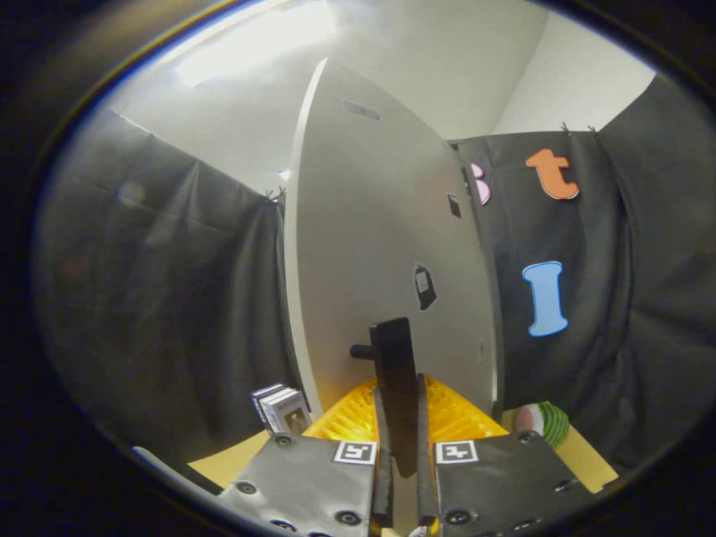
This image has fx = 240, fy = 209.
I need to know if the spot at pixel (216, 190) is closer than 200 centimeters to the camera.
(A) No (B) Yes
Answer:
B
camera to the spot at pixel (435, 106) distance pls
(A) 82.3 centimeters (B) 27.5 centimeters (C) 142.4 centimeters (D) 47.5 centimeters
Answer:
C
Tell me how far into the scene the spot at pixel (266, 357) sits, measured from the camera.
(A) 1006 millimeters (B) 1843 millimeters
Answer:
A
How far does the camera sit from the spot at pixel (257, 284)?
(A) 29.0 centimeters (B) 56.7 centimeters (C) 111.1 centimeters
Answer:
C
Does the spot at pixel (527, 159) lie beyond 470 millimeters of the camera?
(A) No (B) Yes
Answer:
B
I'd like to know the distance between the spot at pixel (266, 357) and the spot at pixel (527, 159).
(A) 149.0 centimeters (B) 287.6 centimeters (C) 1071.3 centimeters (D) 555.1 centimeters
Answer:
A
